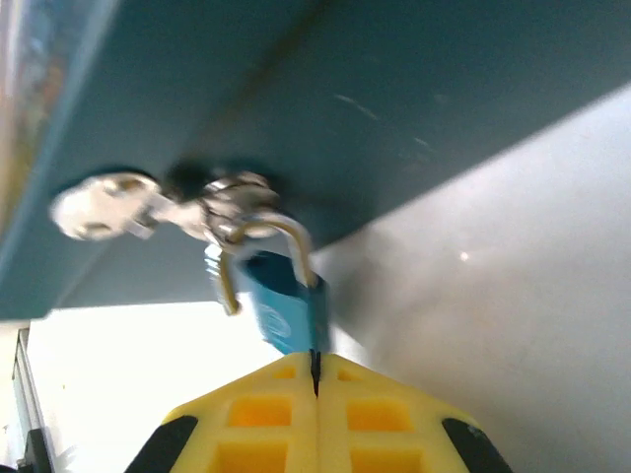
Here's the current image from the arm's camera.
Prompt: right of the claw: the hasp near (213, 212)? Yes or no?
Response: no

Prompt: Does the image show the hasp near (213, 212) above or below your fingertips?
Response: above

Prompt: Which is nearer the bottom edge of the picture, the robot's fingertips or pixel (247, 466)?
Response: pixel (247, 466)

